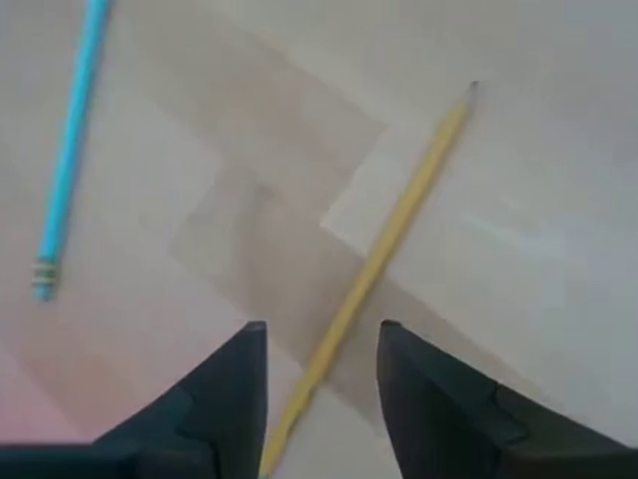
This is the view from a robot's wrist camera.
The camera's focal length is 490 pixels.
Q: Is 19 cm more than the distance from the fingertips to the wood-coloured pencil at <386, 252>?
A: yes
